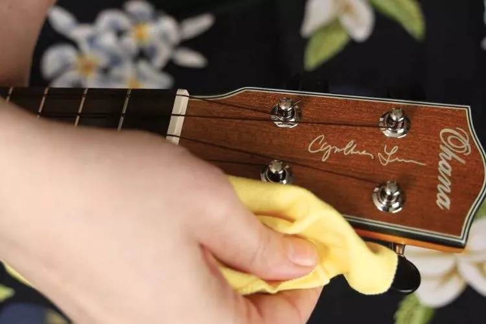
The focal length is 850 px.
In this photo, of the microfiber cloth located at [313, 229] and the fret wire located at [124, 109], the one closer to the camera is the microfiber cloth.
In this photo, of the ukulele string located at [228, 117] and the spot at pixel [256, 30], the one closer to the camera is the ukulele string located at [228, 117].
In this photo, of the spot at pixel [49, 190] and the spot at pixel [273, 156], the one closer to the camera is the spot at pixel [49, 190].
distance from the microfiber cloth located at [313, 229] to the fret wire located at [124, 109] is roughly twelve centimetres
